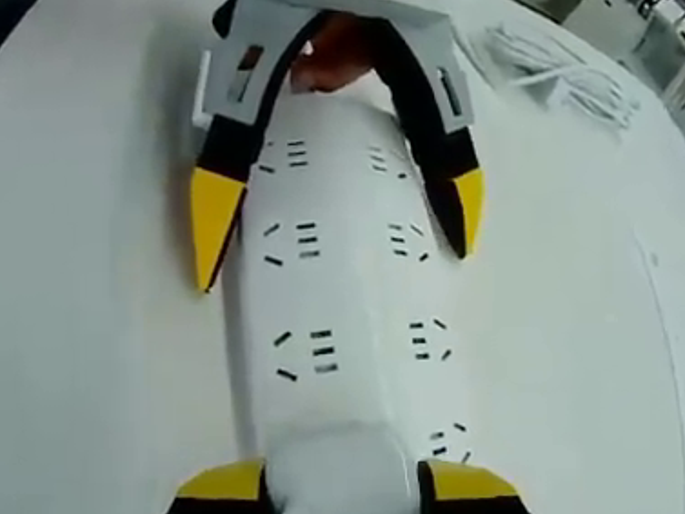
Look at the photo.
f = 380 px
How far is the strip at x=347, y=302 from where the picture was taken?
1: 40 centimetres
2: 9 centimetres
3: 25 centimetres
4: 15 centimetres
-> 4
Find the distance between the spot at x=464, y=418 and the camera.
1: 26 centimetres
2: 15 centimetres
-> 2
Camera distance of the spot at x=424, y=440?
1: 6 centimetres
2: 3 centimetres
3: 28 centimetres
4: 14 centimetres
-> 4
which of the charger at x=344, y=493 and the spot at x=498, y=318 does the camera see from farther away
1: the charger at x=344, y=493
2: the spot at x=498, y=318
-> 2
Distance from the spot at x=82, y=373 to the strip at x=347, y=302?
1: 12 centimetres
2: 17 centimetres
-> 1
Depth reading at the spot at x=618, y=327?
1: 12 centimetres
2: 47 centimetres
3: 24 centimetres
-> 3
